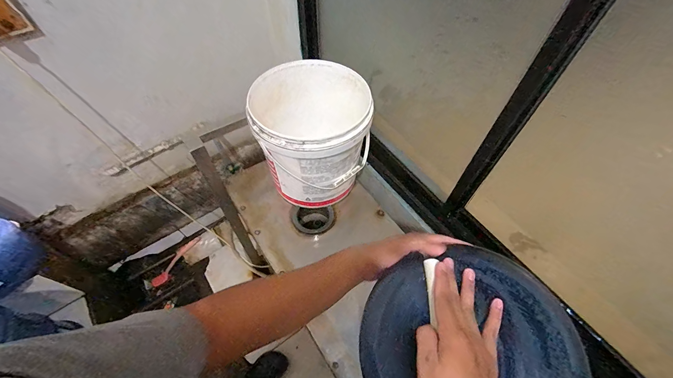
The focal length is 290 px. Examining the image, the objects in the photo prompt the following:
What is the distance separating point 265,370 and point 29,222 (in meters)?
1.03

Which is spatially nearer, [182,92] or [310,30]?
[310,30]

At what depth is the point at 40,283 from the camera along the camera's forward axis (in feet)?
3.35

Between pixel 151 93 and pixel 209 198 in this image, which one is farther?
pixel 209 198

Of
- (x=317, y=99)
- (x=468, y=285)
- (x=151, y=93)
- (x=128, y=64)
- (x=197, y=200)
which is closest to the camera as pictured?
(x=468, y=285)

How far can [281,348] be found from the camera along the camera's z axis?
1277mm

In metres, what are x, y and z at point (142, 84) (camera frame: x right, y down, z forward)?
(-0.730, -0.393, 1.105)

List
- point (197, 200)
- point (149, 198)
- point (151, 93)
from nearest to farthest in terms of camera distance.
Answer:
point (151, 93) < point (149, 198) < point (197, 200)

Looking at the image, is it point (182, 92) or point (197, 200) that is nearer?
point (182, 92)

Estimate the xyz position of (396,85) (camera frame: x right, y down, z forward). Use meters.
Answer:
(0.150, -0.258, 0.733)

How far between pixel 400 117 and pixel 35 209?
4.201 feet

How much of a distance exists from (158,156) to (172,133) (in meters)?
0.14

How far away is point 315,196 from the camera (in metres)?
0.84

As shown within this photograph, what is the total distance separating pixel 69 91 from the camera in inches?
37.30

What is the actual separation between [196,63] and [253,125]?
70.4 centimetres

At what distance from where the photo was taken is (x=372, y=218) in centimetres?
87.7

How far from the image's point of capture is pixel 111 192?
1.16 meters

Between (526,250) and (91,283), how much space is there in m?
1.81

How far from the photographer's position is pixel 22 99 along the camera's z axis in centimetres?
85.8

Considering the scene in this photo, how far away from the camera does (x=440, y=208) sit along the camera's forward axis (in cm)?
79.3

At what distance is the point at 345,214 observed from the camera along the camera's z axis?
89.2cm

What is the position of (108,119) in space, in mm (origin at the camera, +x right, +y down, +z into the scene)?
(-856, -262, 1102)

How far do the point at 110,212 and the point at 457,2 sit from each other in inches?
55.46
